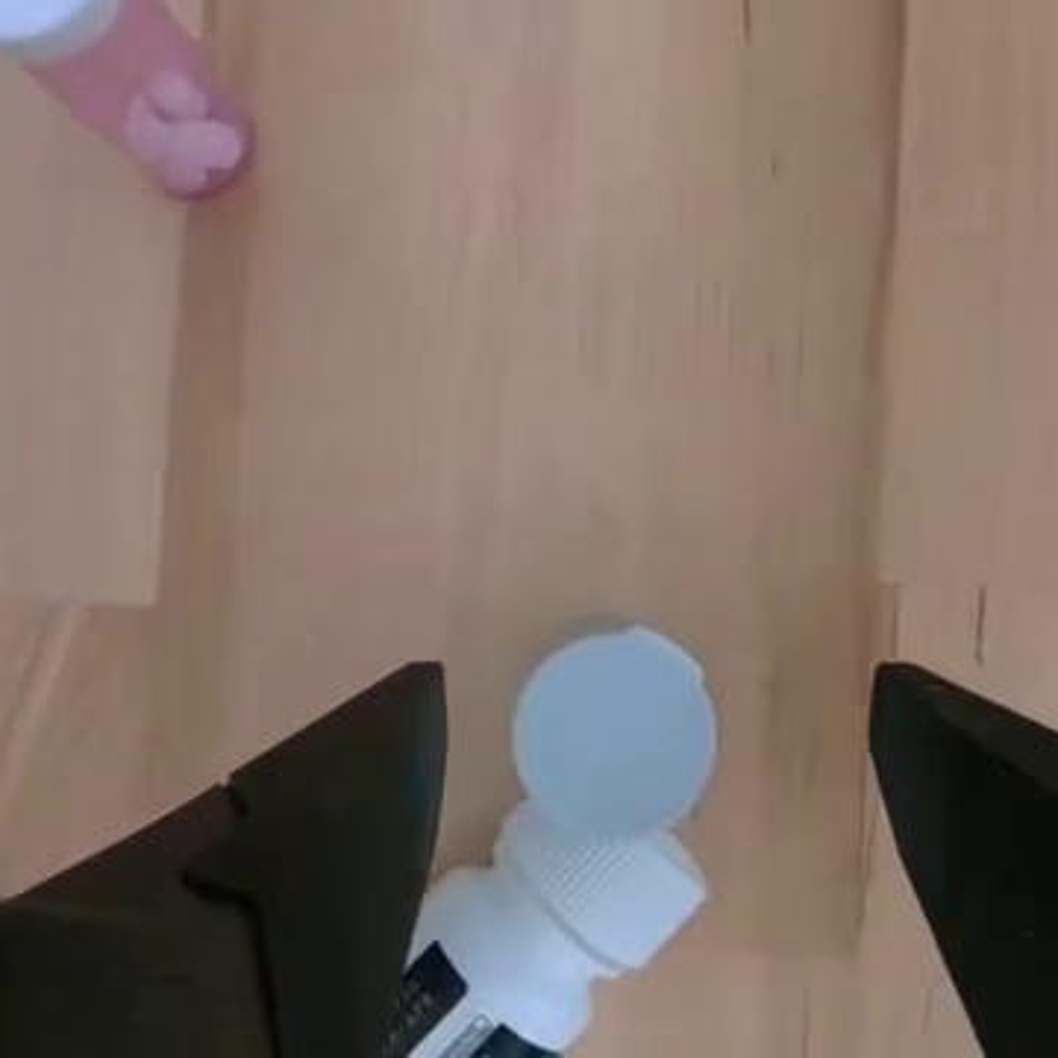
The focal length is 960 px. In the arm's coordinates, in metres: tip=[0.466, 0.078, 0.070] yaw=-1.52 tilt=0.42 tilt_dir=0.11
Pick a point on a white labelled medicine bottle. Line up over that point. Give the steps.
White labelled medicine bottle: at (551, 921)
Where the gripper would land: (661, 689)
Gap right in the picture ~ -0.016 m
Gap up in the picture ~ -0.039 m
Picture right, in the arm's axes = (cos(yaw), sin(yaw)) = (cos(-1.52), sin(-1.52)) = (0.051, -0.999)
Picture up, in the arm's axes = (-sin(yaw), cos(yaw)) = (0.999, 0.051)
Move = gap right * picture right + gap up * picture up = -0.016 * (0.051, -0.999) + (-0.039) * (0.999, 0.051) = (-0.040, 0.014) m
New position = tip + move = (0.466, 0.078) + (-0.040, 0.014) = (0.426, 0.092) m
Distance to move = sqrt((-0.040)**2 + 0.014**2) = 0.042 m
Lined up already (within 0.02 m)? 0.042 >= 0.02, so no
